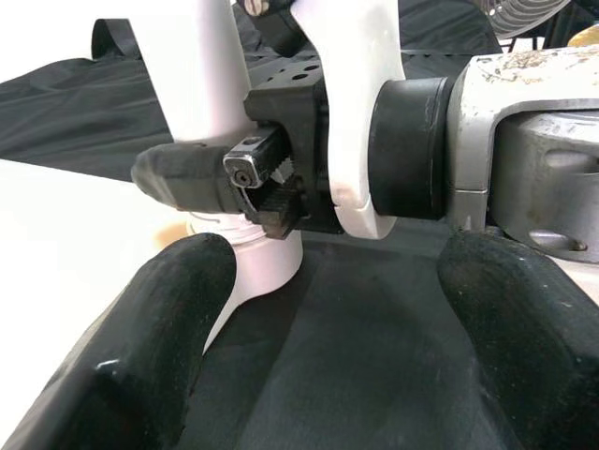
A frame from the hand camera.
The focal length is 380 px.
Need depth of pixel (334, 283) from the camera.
Roughly 21.2cm.
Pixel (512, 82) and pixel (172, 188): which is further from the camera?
It would be pixel (172, 188).
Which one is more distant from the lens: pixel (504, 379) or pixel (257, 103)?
It would be pixel (257, 103).
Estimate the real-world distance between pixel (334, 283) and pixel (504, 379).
They're about 14.0cm apart.
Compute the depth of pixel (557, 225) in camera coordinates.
I'd say 9.1cm.
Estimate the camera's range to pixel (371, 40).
Close to 9.6cm.
